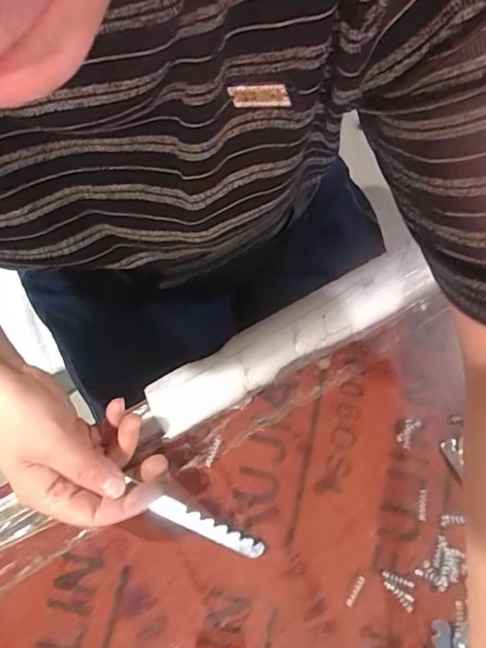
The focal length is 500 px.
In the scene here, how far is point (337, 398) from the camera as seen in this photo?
0.390m

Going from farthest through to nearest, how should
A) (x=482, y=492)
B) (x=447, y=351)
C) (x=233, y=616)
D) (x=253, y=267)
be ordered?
(x=253, y=267) → (x=447, y=351) → (x=233, y=616) → (x=482, y=492)

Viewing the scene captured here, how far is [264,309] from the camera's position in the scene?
558mm

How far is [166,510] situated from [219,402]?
84mm

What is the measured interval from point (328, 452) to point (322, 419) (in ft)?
0.081

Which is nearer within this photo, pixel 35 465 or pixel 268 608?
pixel 35 465

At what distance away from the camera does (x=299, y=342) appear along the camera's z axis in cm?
38.5

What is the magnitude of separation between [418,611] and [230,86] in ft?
1.162

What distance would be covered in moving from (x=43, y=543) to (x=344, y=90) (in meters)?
0.343

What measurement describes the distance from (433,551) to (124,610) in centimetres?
22.1

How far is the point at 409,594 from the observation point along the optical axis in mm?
353

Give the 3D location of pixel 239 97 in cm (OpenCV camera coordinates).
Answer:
(-0.2, -10.0, 22.3)

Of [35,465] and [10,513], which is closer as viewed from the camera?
[35,465]

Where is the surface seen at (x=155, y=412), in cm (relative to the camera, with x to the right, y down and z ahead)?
(-6.5, 6.5, 37.5)

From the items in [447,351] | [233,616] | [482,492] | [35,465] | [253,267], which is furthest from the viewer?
[253,267]

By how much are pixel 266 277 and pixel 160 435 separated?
239mm

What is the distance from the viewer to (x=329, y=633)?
0.350 metres

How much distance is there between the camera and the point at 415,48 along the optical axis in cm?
18.2

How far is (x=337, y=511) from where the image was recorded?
369 mm

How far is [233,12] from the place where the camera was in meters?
0.194

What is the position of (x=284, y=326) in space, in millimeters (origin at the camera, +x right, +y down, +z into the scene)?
(32, 2, 388)

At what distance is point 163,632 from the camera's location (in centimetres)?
34.6

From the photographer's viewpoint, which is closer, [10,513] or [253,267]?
[10,513]
